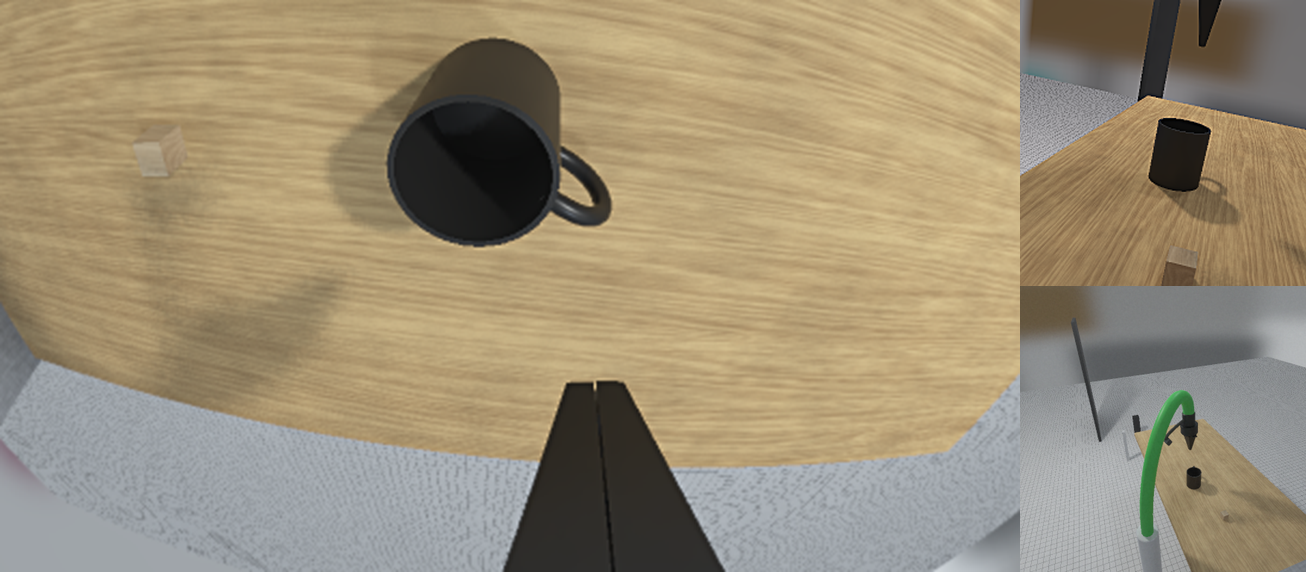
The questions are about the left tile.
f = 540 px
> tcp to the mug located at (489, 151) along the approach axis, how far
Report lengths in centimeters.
18.4
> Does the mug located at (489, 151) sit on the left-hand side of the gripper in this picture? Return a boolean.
true
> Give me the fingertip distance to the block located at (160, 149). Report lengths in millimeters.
305
